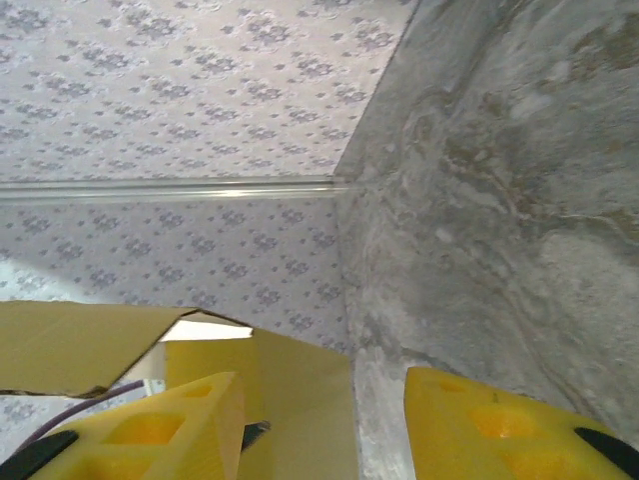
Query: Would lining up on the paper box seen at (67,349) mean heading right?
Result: no
